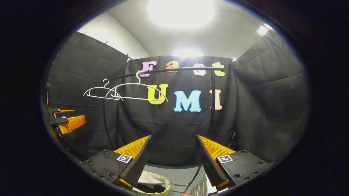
### Looking at this photo, would you say the rail near (174, 69) is nearer to the camera than the spot at (191, 120)? Reply YES or NO.
YES

### how much behind the spot at (236, 146) is the spot at (163, 34)
Measure in inches. Number only.
36.3

### Depth estimate for the spot at (232, 60), please. Measure in inches. Number only.
42.5

### What distance separates the spot at (171, 123) from the camera? Measure in inches. Number only.
41.7

### Quick one: the spot at (165, 121) or the spot at (220, 53), which is farther out from the camera?
spot at (220, 53)

### What is the true 3D distance from the rail near (174, 69) to the spot at (171, 123)? Measure in inches. Number only.
31.8

